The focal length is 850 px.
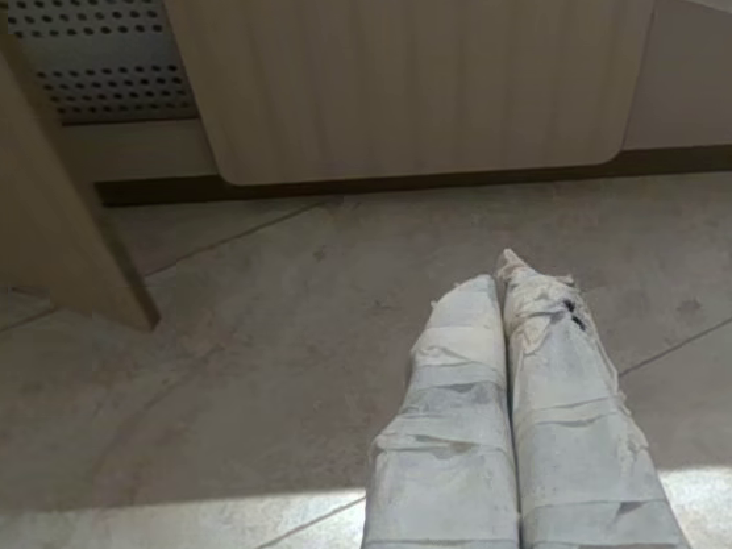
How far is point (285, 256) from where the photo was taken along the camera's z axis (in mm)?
916

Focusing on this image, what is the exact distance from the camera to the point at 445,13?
29.18 inches

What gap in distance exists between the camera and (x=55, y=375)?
853 mm

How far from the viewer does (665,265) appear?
2.825ft

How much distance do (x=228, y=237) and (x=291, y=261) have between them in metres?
0.078

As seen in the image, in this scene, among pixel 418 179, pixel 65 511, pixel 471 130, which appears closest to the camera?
pixel 65 511

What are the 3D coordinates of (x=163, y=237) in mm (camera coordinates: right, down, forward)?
(-215, -38, 946)

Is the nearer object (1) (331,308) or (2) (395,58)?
(2) (395,58)

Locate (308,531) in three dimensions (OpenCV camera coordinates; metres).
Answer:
(-0.048, 0.223, 0.731)

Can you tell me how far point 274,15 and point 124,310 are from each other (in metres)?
0.312

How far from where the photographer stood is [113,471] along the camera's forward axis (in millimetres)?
786

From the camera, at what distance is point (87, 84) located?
904 mm

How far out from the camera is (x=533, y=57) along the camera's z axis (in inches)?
30.59

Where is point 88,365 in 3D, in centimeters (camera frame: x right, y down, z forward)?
(-27.0, 9.0, 85.8)

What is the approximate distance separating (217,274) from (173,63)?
213 mm

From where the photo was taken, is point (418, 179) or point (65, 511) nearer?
point (65, 511)

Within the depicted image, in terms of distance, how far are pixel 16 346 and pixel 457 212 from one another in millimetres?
473

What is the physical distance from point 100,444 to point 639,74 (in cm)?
60.9

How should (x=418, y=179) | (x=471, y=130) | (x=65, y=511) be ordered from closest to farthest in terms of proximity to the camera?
(x=65, y=511), (x=471, y=130), (x=418, y=179)

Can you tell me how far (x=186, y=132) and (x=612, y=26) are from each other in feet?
1.392

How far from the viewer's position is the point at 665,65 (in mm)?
798

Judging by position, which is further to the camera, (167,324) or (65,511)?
(167,324)

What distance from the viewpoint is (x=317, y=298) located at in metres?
0.881
